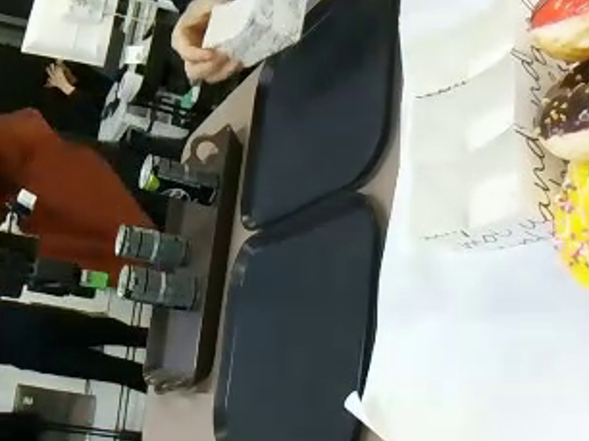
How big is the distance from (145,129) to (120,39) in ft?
1.483

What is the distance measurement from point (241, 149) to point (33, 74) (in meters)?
3.675

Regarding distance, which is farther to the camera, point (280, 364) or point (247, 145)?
point (247, 145)

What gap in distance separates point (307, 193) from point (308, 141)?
0.053 metres

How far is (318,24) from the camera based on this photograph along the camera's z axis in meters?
0.723

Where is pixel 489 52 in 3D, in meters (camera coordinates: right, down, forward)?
(0.117, -0.101, 0.404)

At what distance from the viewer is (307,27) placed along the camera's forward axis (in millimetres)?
744

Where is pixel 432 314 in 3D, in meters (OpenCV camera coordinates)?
(0.088, 0.058, 0.437)

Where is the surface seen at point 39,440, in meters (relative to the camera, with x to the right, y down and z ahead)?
(-1.402, 1.193, 3.555)

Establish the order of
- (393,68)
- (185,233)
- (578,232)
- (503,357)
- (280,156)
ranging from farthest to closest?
1. (185,233)
2. (280,156)
3. (393,68)
4. (503,357)
5. (578,232)

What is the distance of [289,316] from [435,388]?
257 millimetres

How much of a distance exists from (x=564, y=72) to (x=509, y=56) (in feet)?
0.107

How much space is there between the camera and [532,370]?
35.7 cm

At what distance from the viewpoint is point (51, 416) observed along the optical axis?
3621mm

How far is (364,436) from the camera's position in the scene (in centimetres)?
51.7

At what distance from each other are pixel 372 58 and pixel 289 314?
248 mm

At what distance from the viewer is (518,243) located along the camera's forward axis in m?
0.381

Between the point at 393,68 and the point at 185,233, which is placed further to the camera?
the point at 185,233

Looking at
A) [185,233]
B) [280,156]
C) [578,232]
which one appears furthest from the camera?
[185,233]

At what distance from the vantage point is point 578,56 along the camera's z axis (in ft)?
0.983

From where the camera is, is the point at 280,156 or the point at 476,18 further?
the point at 280,156

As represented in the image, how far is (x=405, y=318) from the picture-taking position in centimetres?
45.1

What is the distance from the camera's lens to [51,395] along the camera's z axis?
364.5 centimetres
